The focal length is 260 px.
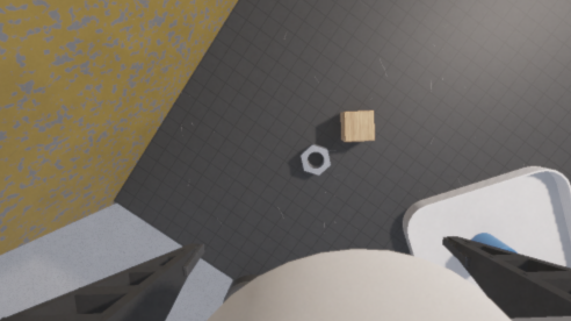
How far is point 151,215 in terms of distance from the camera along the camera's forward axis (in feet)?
1.42

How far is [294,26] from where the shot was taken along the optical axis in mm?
358

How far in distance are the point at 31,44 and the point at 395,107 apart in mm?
374

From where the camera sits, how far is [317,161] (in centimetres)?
38.8

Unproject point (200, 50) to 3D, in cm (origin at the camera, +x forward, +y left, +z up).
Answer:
(36.4, 11.6, 15.3)

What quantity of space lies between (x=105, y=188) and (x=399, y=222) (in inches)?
16.98

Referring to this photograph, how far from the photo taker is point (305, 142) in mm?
385

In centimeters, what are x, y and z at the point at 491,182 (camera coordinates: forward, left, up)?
(35.3, -30.0, -3.1)

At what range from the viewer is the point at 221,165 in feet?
1.33

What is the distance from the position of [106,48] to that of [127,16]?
33mm

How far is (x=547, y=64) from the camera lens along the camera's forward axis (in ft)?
1.08

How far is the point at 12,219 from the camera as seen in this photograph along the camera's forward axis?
27.6 cm

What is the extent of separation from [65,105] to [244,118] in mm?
199

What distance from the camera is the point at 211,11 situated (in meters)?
0.33
